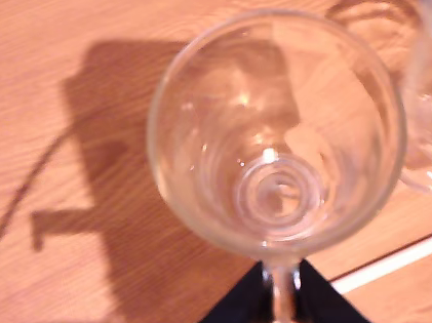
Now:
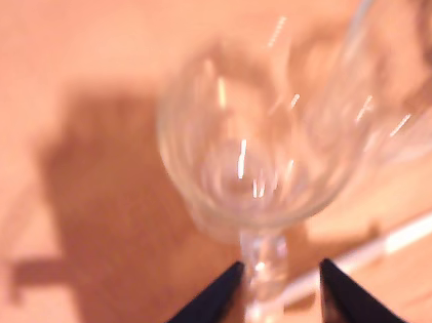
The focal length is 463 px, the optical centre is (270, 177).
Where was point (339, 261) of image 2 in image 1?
[363, 272]
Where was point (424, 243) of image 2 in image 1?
out of view
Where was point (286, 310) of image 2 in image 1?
hidden
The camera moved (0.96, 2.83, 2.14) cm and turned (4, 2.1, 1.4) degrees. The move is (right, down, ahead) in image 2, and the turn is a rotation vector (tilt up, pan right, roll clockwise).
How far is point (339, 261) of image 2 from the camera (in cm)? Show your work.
Match in image 1: (363, 272)
Lens distortion: small
Corrected for the turn = (363, 272) rotated by (-4, -2.1, -1.4) degrees = (350, 303)
Disparity in y = 303 - 261 = 42 px
Pixels from centre = 303 - 177 = 126 px
Depth = (focal length * move down - pixels from centre * move ahead) / disparity = (463 * 2.83 - 126 * 2.14) / 42 = (1310.29 - 269.64) / 42 = 1040.65 / 42 = 24.8 cm
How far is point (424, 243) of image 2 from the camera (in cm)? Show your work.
Match in image 1: out of view, so can't triangulate
Estimated depth: about 26.0 cm
